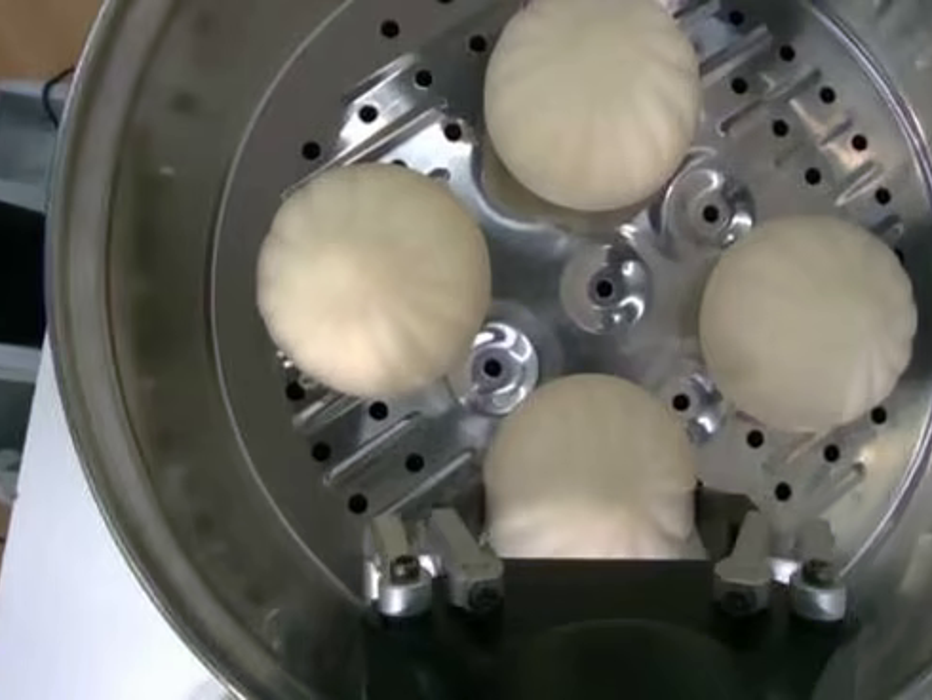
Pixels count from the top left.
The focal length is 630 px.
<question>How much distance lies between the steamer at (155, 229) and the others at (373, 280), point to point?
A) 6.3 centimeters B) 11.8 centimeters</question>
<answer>A</answer>
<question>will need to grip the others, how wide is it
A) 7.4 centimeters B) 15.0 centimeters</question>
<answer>A</answer>
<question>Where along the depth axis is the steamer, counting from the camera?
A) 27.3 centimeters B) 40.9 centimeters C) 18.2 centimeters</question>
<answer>C</answer>
